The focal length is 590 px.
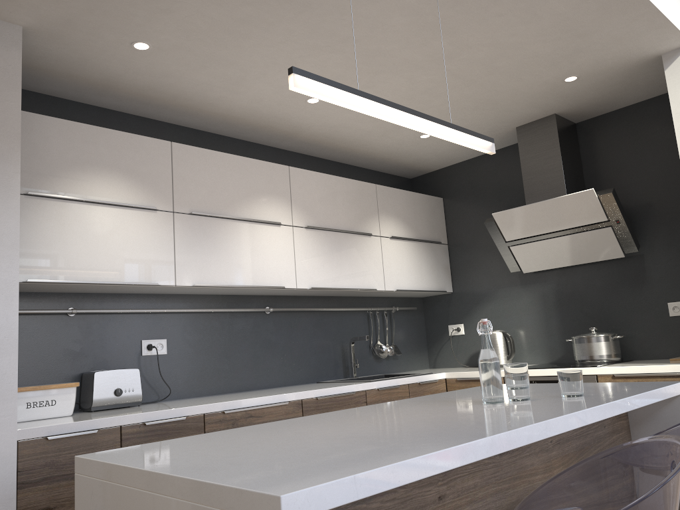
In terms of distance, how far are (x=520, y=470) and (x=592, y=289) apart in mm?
2651

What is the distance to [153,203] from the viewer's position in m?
3.08

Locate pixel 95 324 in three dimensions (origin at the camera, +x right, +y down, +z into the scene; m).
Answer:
(-1.28, 0.36, 3.08)

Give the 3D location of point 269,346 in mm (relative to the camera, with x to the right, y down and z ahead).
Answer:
(-456, 594, 3832)

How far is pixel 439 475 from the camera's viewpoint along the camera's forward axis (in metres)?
1.40

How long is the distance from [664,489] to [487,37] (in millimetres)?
2259

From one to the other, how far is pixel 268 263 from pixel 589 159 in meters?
2.31

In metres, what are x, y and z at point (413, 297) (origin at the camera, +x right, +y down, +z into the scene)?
(0.61, 0.35, 4.93)

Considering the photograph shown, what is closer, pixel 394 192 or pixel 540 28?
pixel 540 28

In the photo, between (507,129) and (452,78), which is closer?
(452,78)

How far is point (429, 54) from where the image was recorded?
300 centimetres

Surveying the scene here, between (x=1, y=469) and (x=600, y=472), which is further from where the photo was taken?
(x=1, y=469)

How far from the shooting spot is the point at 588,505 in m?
1.55

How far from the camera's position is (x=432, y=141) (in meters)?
4.27

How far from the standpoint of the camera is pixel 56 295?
9.75 feet

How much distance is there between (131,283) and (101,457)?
1.65 meters

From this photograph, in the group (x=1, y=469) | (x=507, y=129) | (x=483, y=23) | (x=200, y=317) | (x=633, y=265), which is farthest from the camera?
(x=507, y=129)

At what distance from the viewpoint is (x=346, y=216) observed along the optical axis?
407 centimetres

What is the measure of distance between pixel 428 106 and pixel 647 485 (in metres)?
2.65

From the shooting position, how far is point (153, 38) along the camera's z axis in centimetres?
265

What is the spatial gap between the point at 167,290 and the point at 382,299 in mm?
1927

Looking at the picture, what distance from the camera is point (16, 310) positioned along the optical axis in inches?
90.1

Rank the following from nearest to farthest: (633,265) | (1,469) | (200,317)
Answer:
1. (1,469)
2. (200,317)
3. (633,265)
